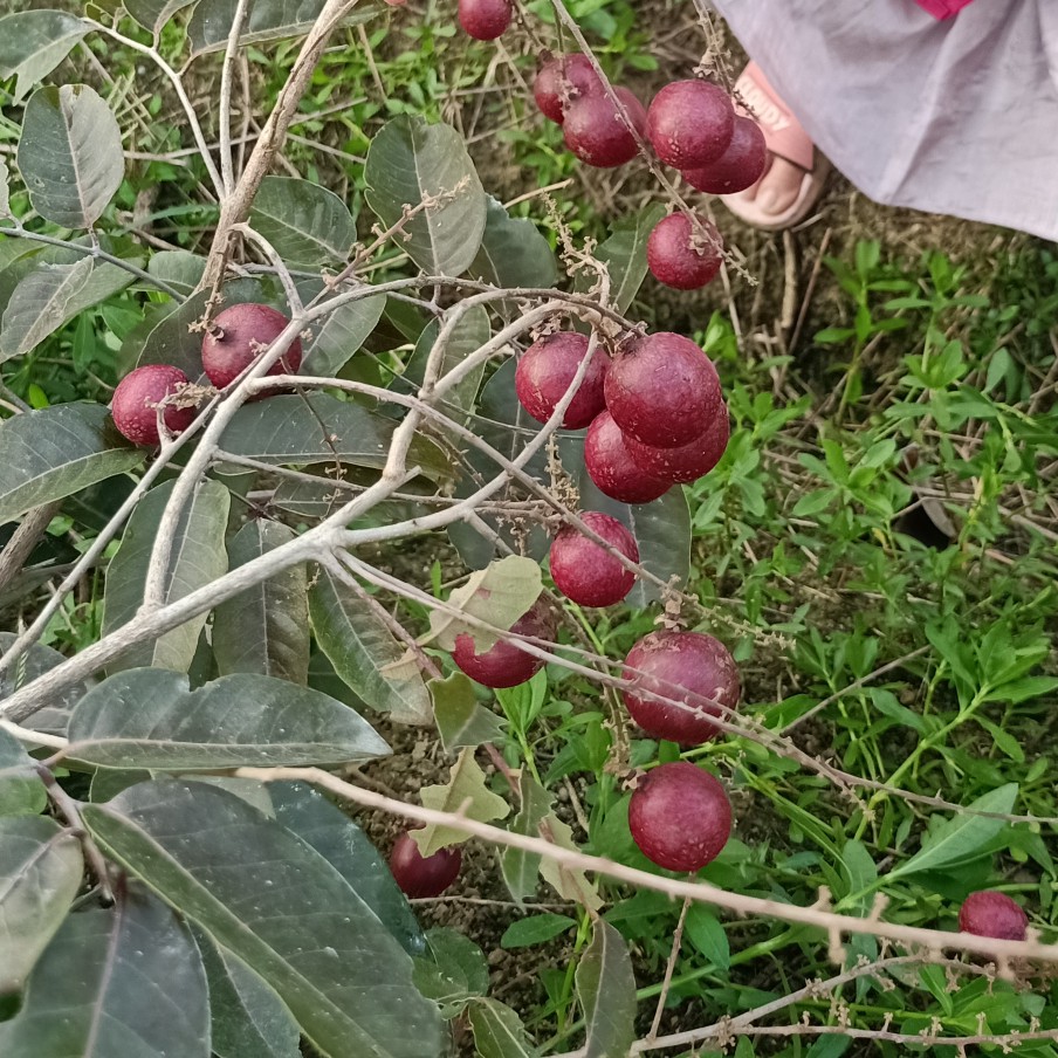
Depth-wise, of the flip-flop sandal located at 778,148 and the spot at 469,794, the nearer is the spot at 469,794.
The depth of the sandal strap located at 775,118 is 38 inches.
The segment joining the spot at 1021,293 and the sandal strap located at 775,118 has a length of 8 inches.
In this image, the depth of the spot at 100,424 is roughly 22 inches.
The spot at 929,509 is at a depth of 34 inches.
